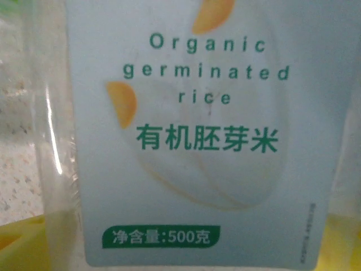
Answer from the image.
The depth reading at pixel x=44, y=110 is 10.0 cm.
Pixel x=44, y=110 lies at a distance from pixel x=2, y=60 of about 2.6 cm.
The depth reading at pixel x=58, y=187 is 10.9 cm.
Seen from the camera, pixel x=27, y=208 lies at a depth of 11.2 cm.
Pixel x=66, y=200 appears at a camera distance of 11.0 cm.
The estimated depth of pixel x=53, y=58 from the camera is 9.4 cm.
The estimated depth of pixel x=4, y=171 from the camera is 10.7 cm.
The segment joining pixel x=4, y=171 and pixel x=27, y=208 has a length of 2.2 cm.
